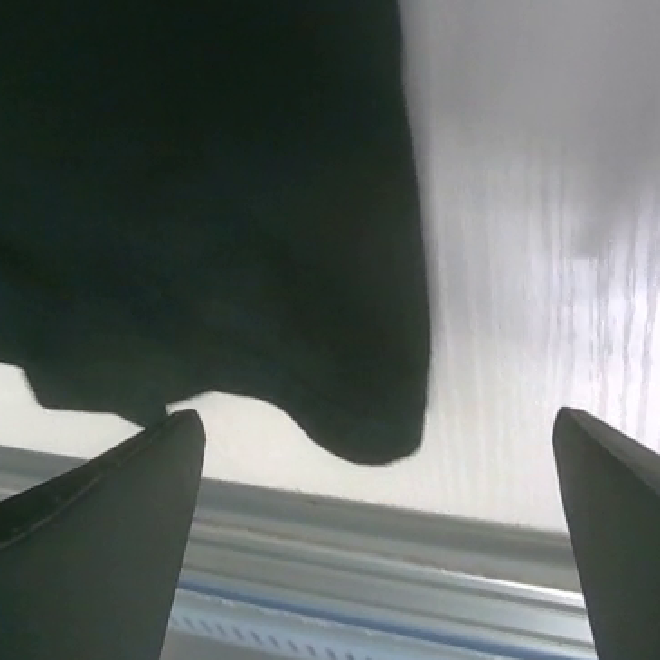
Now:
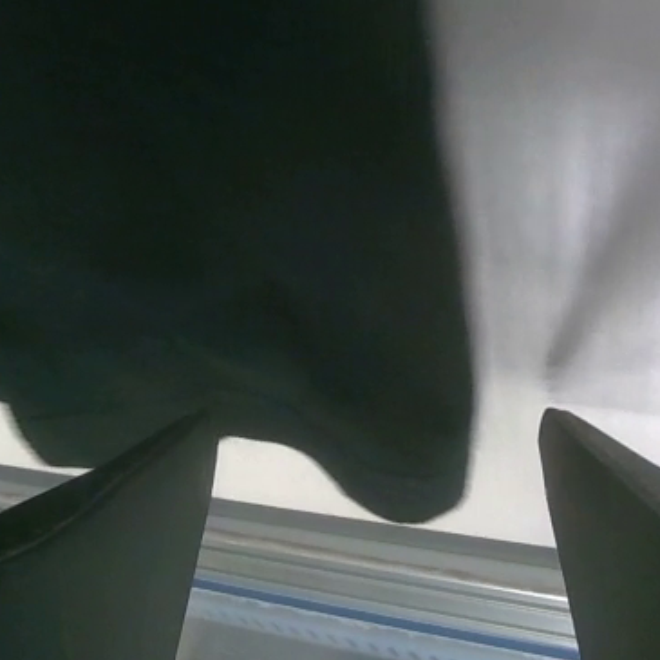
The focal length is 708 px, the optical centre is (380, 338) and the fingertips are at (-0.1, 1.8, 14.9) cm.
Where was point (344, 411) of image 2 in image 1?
[319, 351]
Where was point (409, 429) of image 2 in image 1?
[376, 369]
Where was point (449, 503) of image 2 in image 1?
[406, 450]
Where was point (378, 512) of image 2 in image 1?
[346, 458]
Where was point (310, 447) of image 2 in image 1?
[282, 400]
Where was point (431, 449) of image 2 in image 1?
[392, 391]
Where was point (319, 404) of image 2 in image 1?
[298, 346]
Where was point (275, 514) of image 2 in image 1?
[246, 496]
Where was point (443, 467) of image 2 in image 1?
[404, 406]
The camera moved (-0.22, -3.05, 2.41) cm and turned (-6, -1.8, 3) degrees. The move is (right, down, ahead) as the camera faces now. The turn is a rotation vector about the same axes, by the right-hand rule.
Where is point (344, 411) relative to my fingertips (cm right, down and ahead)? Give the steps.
Match in image 1: (319, 351)
Lens distortion: small
With the camera's turn undone = (319, 351) rotated by (6, 1.8, -3) degrees = (340, 279)
Disparity in y = 279 − 411 = -132 px
Pixels from centre = 279 − 338 = -59 px
Depth = (focal length × move down − pixels from centre × move ahead) / disparity = (708 × (-3.05) − (-59) × 2.41) / (-132) = (-2159.4 − (-142.19)) / (-132) = -2017.21 / (-132) = 15.3 cm
Right of the camera = (x − centre x) × depth / focal length = (344 − 380) × 15.3 / 708 = -0.8 cm
Down from the camera = (y − centre y) × depth / focal length = (411 − 338) × 15.3 / 708 = 1.6 cm
Offset = (right, down, depth) − fingertips = (-0.8, 1.6, 15.3) − (-0.1, 1.8, 14.9) = (-0.7, -0.2, 0.4) cm
If I closed now, would that point be between the fingertips? yes
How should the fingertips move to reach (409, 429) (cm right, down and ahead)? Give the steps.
Match in image 1: (376, 369)
Lens distortion: small
With the camera's turn undone = (376, 369) rotated by (6, 1.8, -3) degrees = (398, 294)
Disparity in y = 294 − 429 = -135 px
Pixels from centre = 294 − 338 = -44 px
Depth = (focal length × move down − pixels from centre × move ahead) / disparity = (708 × (-3.05) − (-44) × 2.41) / (-135) = (-2159.4 − (-106.04)) / (-135) = -2053.36 / (-135) = 15.2 cm
Right of the camera = (x − centre x) × depth / focal length = (409 − 380) × 15.2 / 708 = 0.6 cm
Down from the camera = (y − centre y) × depth / focal length = (429 − 338) × 15.2 / 708 = 2.0 cm
Offset = (right, down, depth) − fingertips = (0.6, 2.0, 15.2) − (-0.1, 1.8, 14.9) = (0.7, 0.2, 0.3) cm
If I closed now, would that point be between the fingertips? yes
